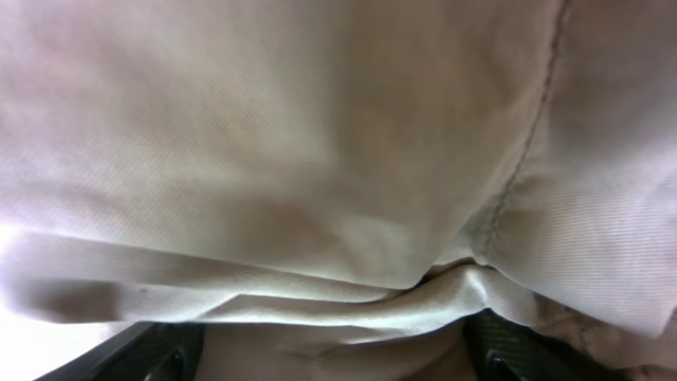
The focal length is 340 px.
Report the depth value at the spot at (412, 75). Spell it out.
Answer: six centimetres
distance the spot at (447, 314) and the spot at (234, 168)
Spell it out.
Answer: six centimetres
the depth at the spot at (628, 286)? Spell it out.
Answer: seven centimetres
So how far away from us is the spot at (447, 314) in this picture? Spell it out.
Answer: eight centimetres
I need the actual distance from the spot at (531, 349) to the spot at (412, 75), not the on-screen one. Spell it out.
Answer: six centimetres
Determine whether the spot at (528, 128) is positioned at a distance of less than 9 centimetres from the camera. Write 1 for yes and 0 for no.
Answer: 1
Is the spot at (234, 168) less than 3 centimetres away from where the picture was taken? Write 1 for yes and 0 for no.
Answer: 0
